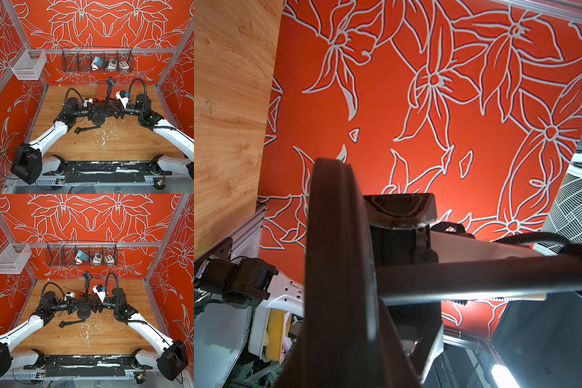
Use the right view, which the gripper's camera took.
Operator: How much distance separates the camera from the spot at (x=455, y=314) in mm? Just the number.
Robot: 885
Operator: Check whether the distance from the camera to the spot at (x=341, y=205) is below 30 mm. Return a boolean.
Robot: False
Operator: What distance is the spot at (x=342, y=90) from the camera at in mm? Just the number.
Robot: 650
